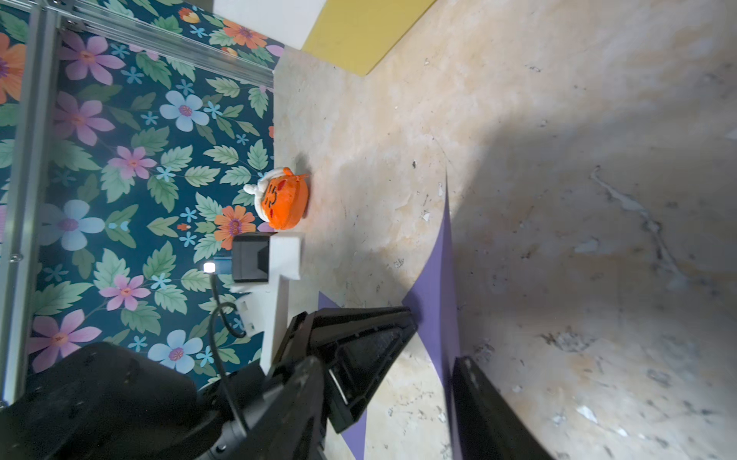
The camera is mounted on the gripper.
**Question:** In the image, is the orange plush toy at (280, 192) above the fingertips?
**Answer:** yes

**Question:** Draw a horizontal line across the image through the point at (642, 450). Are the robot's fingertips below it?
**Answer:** no

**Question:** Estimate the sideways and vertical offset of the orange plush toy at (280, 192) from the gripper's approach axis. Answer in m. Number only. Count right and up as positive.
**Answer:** -0.157, -0.049

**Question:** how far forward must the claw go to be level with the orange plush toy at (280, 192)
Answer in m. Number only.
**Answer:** 0.313

